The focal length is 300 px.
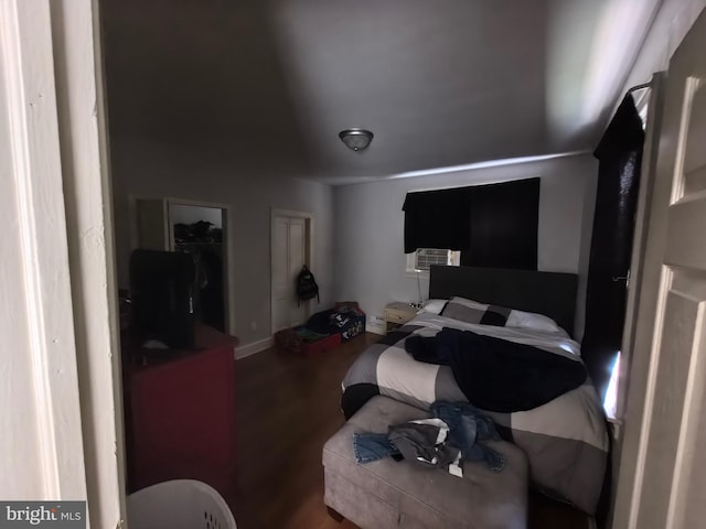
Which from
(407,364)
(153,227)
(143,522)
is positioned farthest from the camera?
(153,227)

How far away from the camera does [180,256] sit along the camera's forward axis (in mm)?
1250

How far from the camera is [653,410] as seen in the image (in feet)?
2.19

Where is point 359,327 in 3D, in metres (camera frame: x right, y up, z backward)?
(0.09, -0.96, -4.50)

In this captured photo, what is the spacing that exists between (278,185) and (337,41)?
2.77m

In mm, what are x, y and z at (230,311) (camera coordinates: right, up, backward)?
(-1439, -549, -3467)

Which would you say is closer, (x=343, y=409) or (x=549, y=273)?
(x=343, y=409)

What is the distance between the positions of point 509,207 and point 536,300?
3.60ft

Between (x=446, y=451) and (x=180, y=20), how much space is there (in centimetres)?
226

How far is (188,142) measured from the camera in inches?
104

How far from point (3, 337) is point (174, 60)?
1620mm

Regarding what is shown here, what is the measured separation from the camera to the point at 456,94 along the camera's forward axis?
5.74 ft

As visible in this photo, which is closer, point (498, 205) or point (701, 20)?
point (701, 20)

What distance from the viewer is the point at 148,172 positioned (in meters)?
2.71

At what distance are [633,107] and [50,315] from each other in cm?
200

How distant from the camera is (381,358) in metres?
2.21

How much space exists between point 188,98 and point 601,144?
8.78 feet

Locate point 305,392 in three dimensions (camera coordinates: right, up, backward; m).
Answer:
(-0.46, -1.24, -2.87)

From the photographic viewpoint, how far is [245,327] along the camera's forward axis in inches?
144

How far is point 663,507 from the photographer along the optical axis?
0.57 meters

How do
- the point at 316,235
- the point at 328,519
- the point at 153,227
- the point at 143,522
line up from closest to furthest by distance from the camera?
the point at 143,522
the point at 328,519
the point at 153,227
the point at 316,235

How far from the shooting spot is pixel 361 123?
218 centimetres

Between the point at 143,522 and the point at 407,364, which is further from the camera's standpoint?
the point at 407,364
